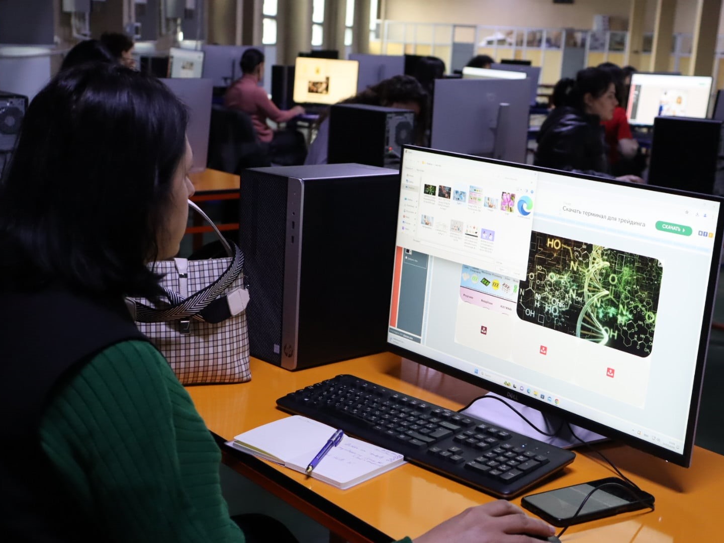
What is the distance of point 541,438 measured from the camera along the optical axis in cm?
134

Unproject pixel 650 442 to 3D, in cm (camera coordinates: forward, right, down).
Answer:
(118, 42, 25)

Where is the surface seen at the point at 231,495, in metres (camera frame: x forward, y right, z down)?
(2.53, -0.41, 0.70)

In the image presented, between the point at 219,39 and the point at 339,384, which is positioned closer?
the point at 339,384

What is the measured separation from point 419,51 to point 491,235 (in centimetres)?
1370

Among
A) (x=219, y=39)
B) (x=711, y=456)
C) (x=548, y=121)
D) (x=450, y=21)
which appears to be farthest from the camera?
(x=450, y=21)

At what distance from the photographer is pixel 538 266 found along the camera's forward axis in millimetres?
1304

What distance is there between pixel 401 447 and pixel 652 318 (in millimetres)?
421

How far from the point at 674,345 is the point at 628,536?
267 mm

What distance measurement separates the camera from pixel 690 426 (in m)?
1.13

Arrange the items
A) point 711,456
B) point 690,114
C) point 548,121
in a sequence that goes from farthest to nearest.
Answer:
point 690,114, point 548,121, point 711,456

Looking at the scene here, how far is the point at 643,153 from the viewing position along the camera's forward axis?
276 inches

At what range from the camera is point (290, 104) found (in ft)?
26.1

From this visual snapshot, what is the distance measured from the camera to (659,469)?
1.26m

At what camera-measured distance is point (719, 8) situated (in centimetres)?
946

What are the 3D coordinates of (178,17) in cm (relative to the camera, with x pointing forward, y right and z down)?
(979, -221, -306)

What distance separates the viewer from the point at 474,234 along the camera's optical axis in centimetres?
139

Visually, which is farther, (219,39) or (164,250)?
(219,39)

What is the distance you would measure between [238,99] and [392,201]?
203 inches

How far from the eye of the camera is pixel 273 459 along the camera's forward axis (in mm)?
1232

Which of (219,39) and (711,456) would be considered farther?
(219,39)

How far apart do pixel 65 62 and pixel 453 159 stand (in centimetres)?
245

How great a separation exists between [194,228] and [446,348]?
265cm
